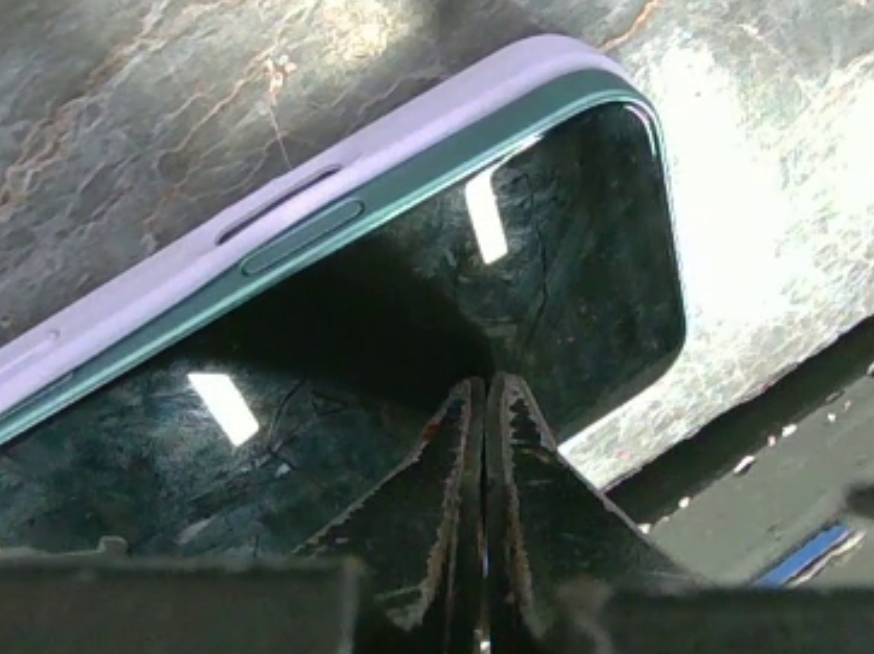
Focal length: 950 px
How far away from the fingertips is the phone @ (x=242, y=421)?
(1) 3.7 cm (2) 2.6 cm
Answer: 1
